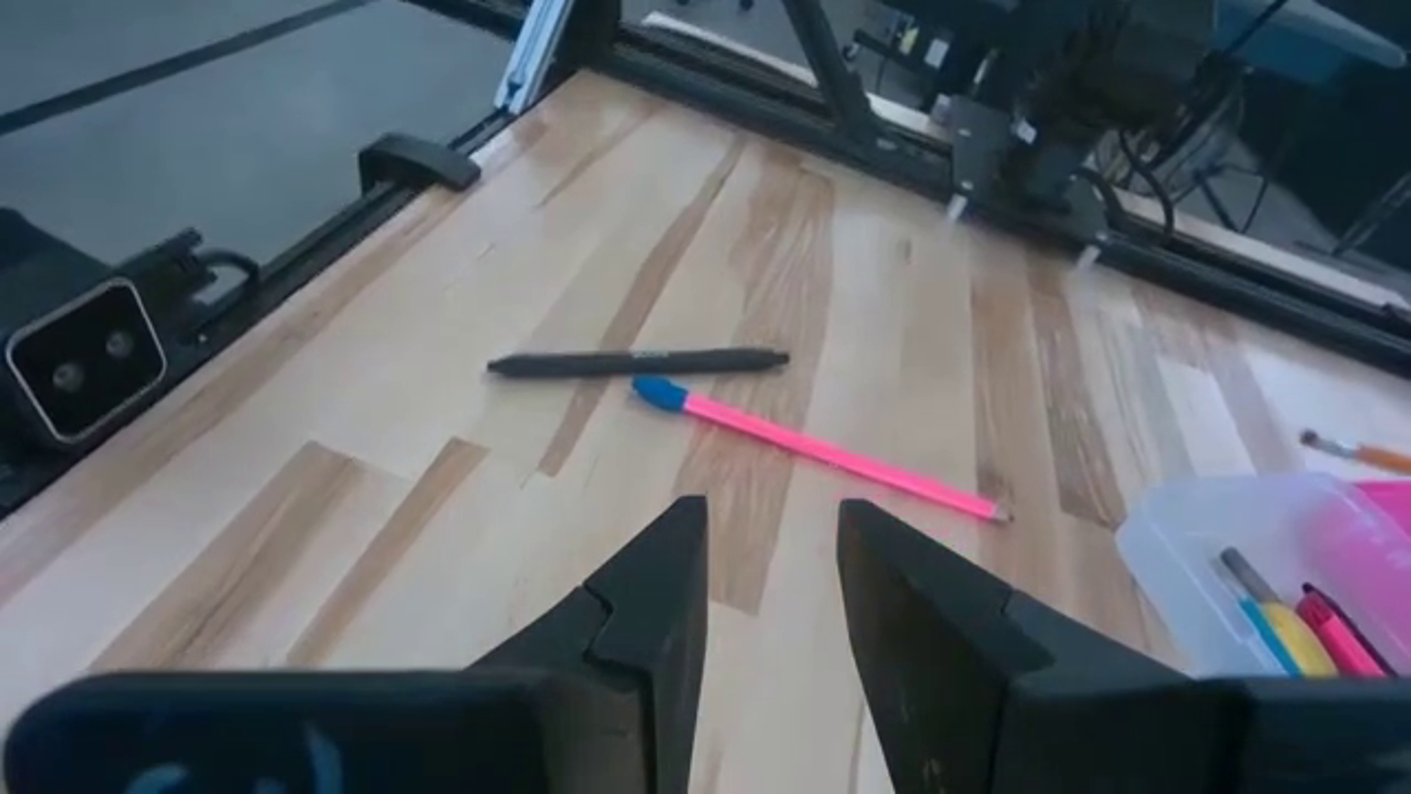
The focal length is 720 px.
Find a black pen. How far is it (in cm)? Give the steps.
Location: (733, 360)
Opposite edges: (488, 365), (788, 360)
Span in pixels = sqrt((788 - 488)**2 + (365 - 360)**2) = 300 px
Physical span ~ 14.4 cm
Depth = focal length * physical span / span in pixels = 720 * 14.4 / 300 = 34.6 cm
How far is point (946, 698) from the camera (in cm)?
7.0
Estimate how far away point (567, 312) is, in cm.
35.0
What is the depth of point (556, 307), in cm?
35.1
